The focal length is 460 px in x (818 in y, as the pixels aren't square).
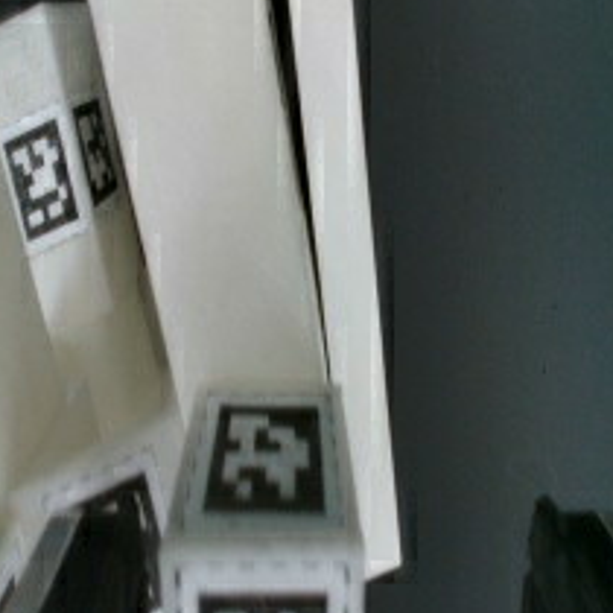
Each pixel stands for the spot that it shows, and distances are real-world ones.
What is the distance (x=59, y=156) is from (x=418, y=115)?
5.32 inches

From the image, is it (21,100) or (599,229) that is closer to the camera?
(21,100)

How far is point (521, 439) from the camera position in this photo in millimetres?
219

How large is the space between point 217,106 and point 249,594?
51 millimetres

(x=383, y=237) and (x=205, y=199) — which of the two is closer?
(x=205, y=199)

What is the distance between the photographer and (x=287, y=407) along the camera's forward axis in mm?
95

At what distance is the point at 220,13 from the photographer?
0.09 m

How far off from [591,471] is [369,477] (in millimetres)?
118

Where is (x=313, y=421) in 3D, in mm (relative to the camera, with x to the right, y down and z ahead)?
(1, 13, 92)

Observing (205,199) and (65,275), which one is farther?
(65,275)

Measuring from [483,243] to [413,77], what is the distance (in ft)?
0.17

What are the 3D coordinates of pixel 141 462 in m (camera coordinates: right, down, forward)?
(-0.036, 0.019, 0.102)

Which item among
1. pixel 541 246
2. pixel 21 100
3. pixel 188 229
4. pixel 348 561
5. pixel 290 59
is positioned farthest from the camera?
pixel 541 246

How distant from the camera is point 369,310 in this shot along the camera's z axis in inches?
6.81

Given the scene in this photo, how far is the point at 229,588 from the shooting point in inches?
2.83

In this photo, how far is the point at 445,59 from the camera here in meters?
0.19

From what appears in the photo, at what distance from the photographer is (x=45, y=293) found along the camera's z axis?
161 mm

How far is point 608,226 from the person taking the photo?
20.3 centimetres

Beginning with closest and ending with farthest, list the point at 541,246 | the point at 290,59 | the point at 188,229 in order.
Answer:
the point at 188,229
the point at 290,59
the point at 541,246

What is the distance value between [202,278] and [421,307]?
132 millimetres

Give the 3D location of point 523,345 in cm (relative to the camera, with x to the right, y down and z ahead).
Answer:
(9.9, 1.0, 21.1)

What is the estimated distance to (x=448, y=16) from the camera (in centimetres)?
18.4

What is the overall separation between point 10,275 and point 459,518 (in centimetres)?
19.4
